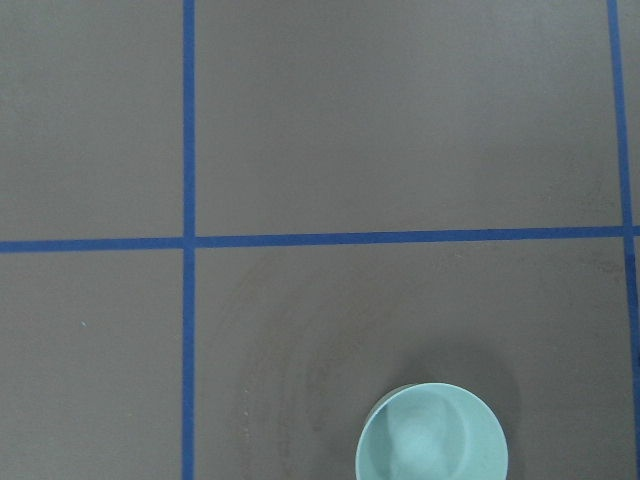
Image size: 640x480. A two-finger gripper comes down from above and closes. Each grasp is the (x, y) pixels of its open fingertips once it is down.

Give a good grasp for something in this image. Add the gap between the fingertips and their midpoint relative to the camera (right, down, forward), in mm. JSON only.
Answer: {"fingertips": [[364, 394], [386, 416]], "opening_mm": 27, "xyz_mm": [48, 140, 398]}

